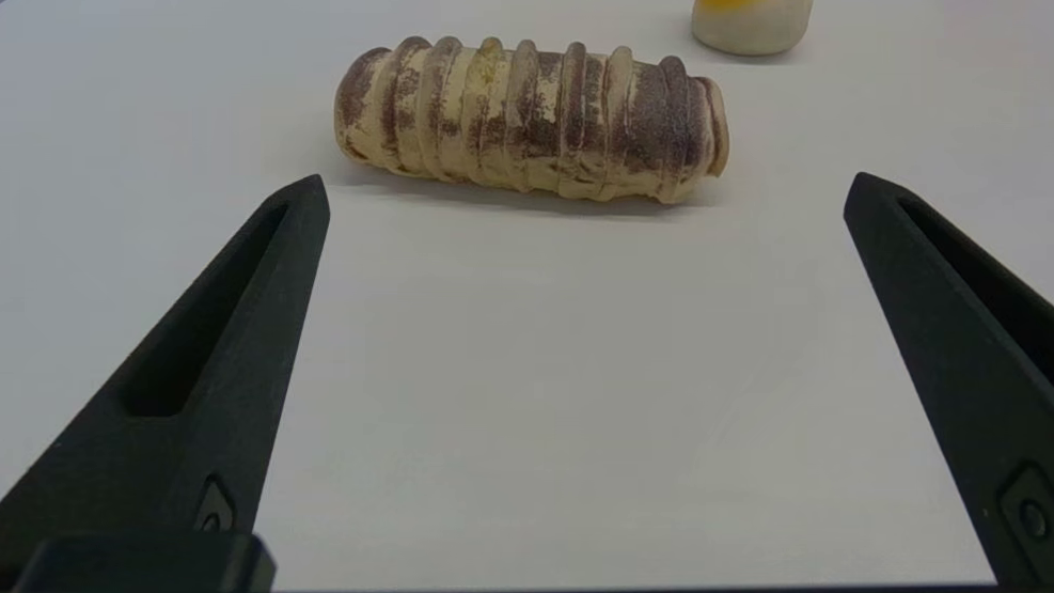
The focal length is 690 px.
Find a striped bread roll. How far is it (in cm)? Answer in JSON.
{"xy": [531, 119], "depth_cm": 26.7}
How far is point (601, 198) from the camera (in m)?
0.292
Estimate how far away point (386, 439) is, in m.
0.213
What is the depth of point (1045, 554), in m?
0.075
